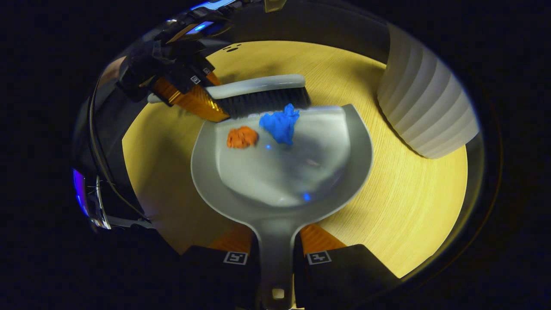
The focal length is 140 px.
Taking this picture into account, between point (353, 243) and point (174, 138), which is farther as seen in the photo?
point (174, 138)

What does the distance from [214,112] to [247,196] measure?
12.4cm

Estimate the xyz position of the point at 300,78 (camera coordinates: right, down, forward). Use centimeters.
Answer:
(2.7, -10.2, 12.9)

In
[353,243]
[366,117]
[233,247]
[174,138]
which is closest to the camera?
[233,247]

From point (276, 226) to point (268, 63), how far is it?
0.353 m

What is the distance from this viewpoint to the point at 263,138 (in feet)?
0.559

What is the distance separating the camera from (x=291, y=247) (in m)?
0.084

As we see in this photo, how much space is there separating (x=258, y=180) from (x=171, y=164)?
0.550 feet

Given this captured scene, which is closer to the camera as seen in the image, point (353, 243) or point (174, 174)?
point (353, 243)

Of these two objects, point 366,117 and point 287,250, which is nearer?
point 287,250

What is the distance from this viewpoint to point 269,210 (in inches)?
5.42

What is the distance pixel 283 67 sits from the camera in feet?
0.767

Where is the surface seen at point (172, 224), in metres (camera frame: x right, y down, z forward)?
(-0.165, 0.119, 0.149)

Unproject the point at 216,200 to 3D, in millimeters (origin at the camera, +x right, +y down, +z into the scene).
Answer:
(-64, 51, 132)

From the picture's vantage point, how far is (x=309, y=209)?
12.6 cm

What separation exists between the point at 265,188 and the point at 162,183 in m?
0.193

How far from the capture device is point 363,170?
0.369 feet

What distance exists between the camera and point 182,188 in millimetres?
168

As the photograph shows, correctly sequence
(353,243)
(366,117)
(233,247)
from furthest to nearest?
(366,117)
(353,243)
(233,247)

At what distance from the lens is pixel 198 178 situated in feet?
0.451

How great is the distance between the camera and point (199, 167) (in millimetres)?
147

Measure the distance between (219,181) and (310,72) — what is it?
0.266 metres

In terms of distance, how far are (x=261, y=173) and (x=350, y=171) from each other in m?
0.100
